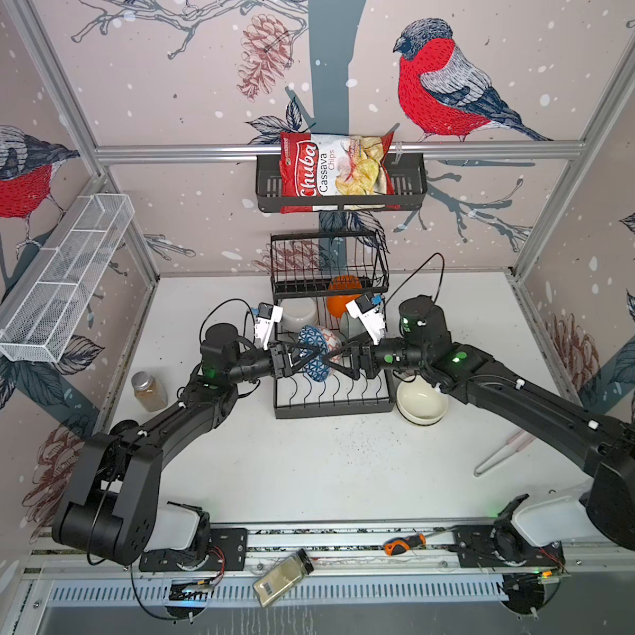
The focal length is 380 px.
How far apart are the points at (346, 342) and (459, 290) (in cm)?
59.6
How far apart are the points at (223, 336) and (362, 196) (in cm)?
46.6
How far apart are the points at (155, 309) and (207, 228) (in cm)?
29.0
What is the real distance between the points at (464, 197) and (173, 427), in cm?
94.9
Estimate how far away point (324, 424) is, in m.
0.92
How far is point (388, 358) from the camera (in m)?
0.67
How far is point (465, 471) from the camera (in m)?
0.85
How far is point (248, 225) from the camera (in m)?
1.15
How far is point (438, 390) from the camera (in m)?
0.59
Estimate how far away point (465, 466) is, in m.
0.85
